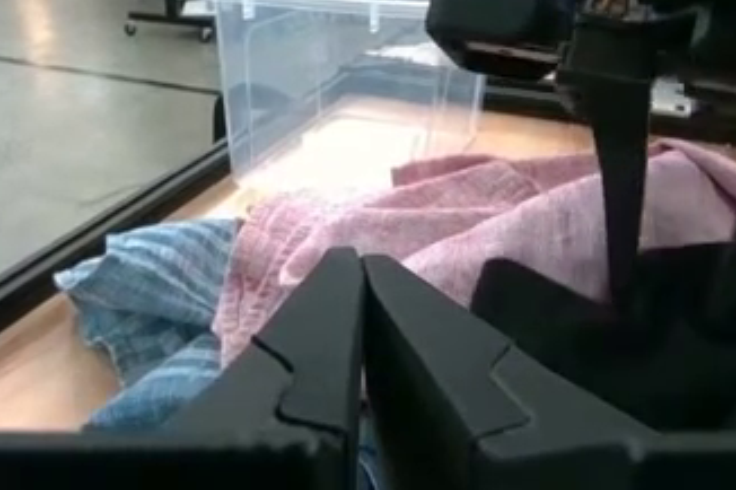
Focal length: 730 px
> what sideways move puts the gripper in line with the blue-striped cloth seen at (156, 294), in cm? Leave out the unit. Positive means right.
-7.7
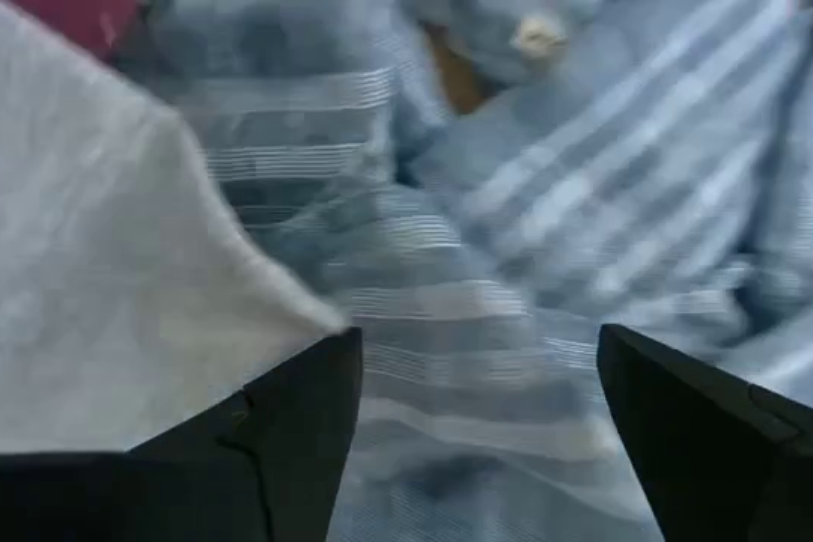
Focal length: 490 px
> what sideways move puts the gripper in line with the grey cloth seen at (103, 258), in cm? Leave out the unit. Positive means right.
-8.6
